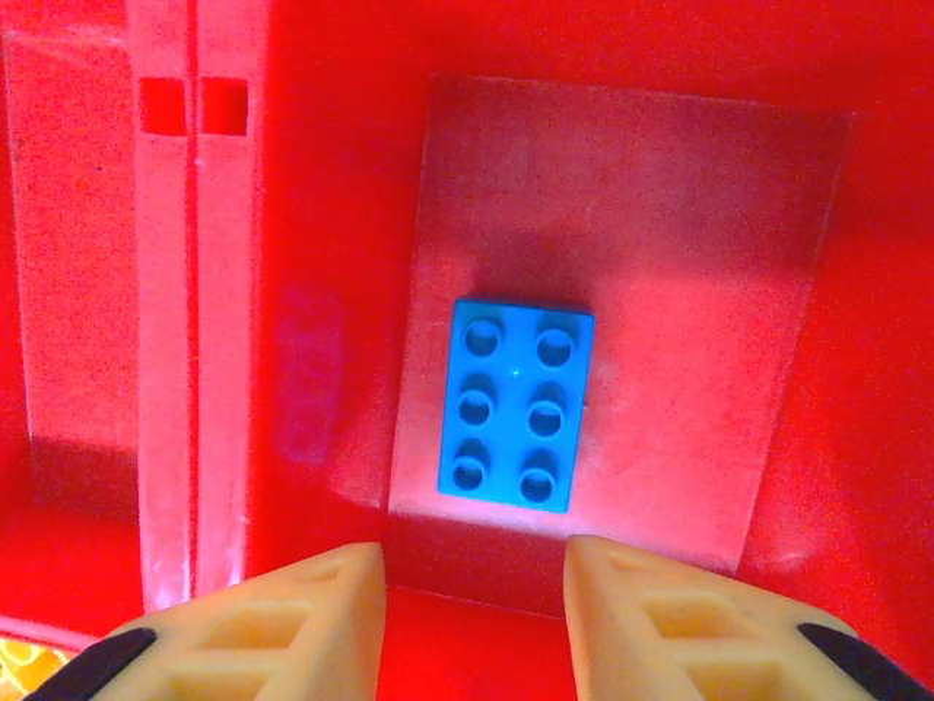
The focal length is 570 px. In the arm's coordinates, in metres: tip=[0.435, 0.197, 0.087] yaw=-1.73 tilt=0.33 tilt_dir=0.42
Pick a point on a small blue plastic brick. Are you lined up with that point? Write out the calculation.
Small blue plastic brick: at (520, 358)
Spot straight below the gripper: (506, 472)
Error right in the picture: about 0.004 m
Error up in the picture: about 0.027 m
Picture right, in the arm's axes = (cos(yaw), sin(yaw)) = (cos(-1.73), sin(-1.73)) = (-0.159, -0.987)
Picture up, in the arm's axes = (-sin(yaw), cos(yaw)) = (0.987, -0.159)
Move = error right * picture right + error up * picture up = 0.004 * (-0.159, -0.987) + 0.027 * (0.987, -0.159) = (0.026, -0.008) m
New position = tip + move = (0.435, 0.197) + (0.026, -0.008) = (0.461, 0.189) m
Length of the move = sqrt(0.026^2 + (-0.008)^2) = 0.027 m
Lined up (within 0.02 m)? 0.027 >= 0.02, so no
